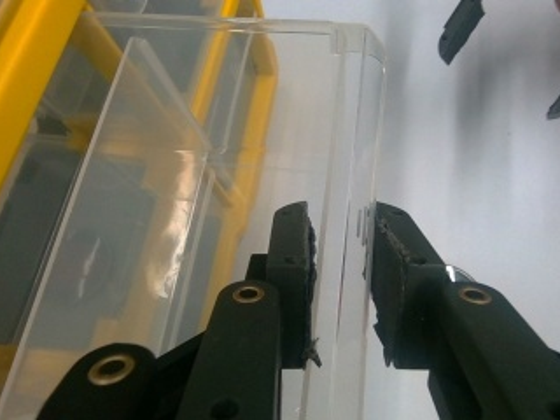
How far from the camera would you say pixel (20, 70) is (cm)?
10.7cm
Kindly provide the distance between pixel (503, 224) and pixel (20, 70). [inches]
11.8in
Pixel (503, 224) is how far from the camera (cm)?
27.9cm
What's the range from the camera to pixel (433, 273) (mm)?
73mm
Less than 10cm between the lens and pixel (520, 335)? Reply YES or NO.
YES
